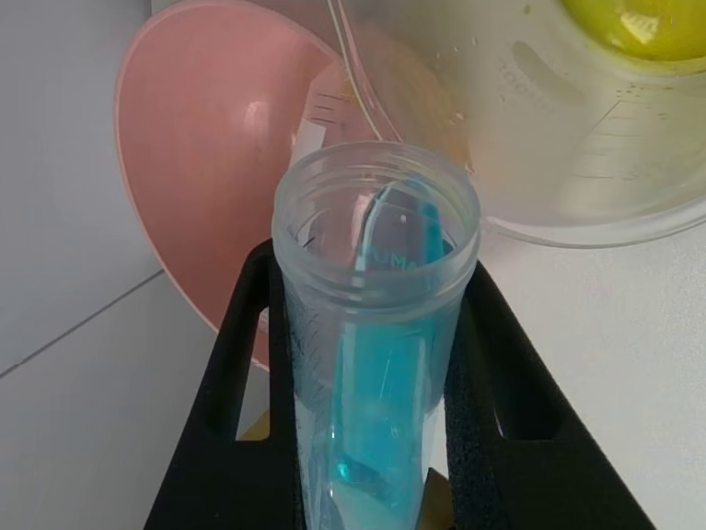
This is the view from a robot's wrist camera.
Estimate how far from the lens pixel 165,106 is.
That's 24cm.
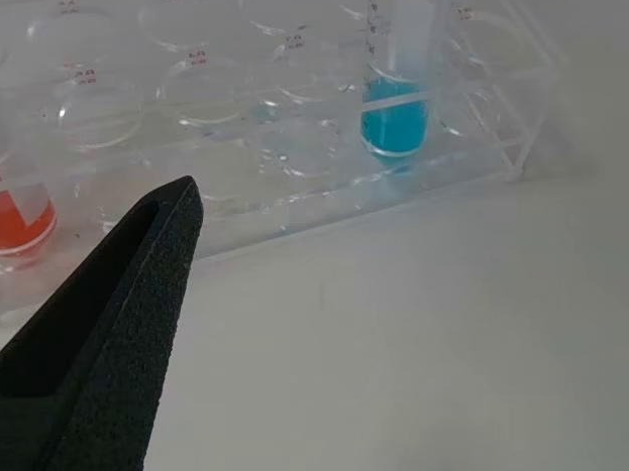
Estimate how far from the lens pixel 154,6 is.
That's 36cm.
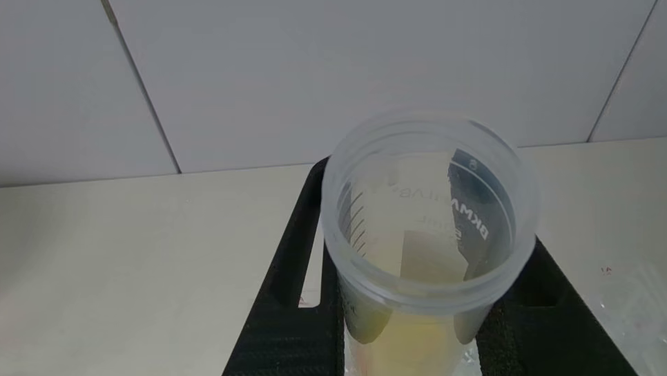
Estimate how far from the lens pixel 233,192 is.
That's 42cm.
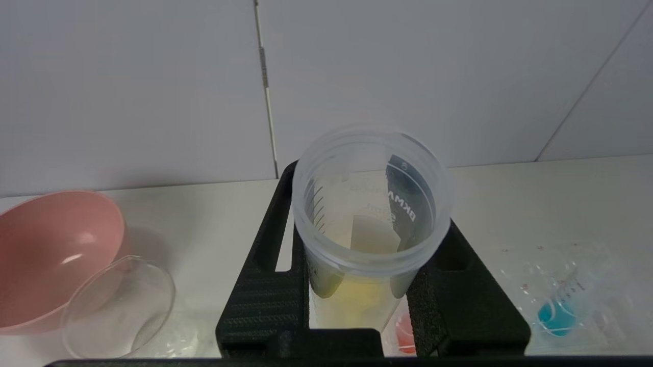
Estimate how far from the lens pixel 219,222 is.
That's 43cm.
